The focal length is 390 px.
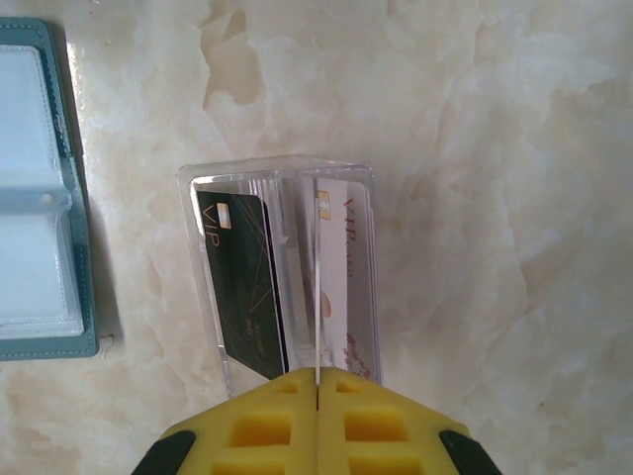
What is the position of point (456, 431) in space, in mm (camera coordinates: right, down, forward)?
(23, 31, 63)

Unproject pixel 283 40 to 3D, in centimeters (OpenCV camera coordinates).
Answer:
(-1.5, -9.1, 17.5)

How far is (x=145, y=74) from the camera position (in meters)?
0.176

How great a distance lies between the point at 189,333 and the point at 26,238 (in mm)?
89

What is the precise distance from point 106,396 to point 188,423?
7.47 inches

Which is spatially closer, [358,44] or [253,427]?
[253,427]

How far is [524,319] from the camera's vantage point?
22.3 cm

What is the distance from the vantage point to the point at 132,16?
0.169m

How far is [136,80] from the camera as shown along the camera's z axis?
6.93 inches

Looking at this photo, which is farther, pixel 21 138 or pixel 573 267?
pixel 573 267

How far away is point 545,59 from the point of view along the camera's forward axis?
185 mm

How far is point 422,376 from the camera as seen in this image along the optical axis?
229mm

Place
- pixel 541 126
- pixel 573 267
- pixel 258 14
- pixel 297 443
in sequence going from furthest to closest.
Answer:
pixel 573 267 > pixel 541 126 > pixel 258 14 > pixel 297 443

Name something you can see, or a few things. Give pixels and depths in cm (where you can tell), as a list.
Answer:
- dark green card (242, 277): 16.5 cm
- holder (35, 257): 17.6 cm
- clear tray (198, 257)
- white card (346, 267)

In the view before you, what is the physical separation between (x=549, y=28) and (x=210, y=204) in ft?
0.581

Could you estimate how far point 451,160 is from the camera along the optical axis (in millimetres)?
195

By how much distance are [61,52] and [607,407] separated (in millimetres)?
360

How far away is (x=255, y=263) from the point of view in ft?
0.512
